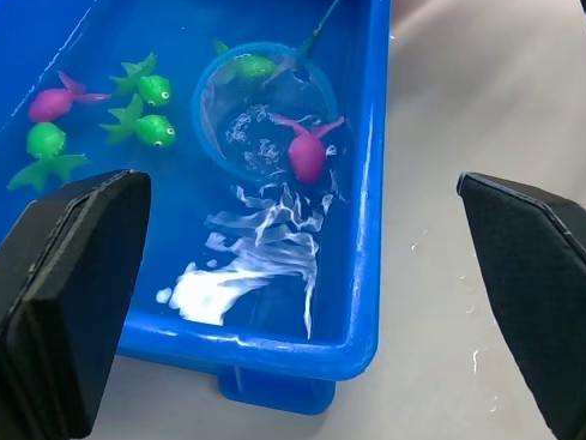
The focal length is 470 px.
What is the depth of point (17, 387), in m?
0.056
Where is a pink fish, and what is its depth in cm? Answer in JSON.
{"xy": [52, 103], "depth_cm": 23.9}
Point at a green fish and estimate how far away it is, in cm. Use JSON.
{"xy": [47, 142], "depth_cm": 22.3}
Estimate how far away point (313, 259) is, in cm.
21.3
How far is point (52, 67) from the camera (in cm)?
26.2
